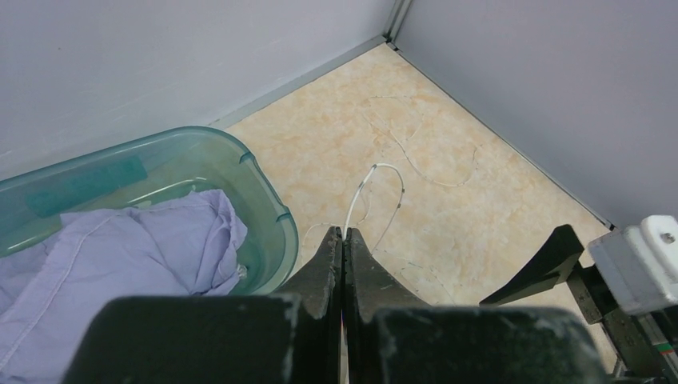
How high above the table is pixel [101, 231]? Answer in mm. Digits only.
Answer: 97
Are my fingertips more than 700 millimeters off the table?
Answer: no
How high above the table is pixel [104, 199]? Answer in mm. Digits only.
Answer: 20
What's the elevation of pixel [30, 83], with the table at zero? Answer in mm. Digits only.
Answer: 165
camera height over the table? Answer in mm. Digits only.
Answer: 473
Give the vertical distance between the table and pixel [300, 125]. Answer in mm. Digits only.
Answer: 0
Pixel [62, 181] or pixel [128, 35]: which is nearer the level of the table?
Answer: pixel [62, 181]
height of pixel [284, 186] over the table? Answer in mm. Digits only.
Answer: 0
